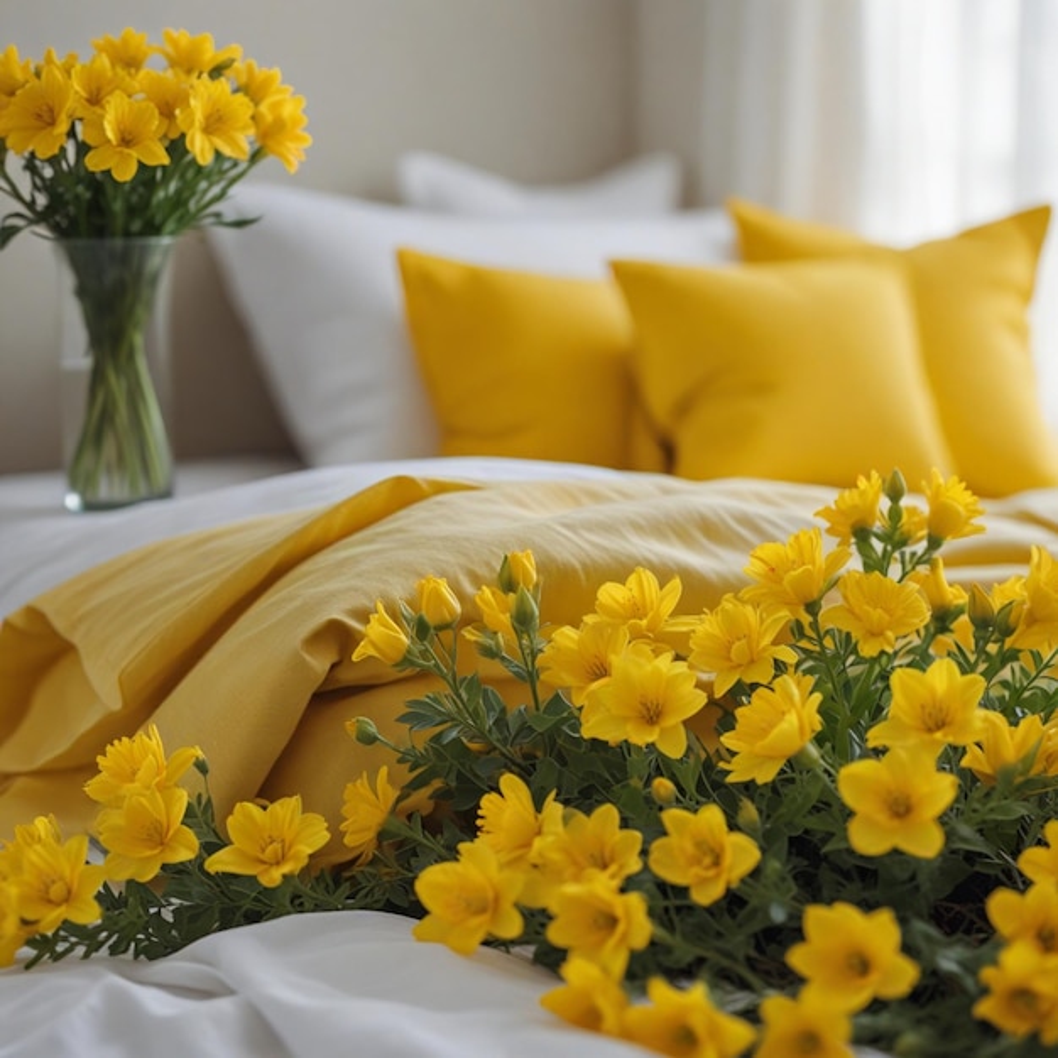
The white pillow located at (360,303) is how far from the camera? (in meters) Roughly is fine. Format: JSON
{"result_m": 2.9}
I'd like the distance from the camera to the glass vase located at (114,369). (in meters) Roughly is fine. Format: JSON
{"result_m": 2.6}
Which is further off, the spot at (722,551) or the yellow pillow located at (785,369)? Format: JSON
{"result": "yellow pillow located at (785,369)"}
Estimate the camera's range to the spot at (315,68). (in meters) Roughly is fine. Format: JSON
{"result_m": 3.2}
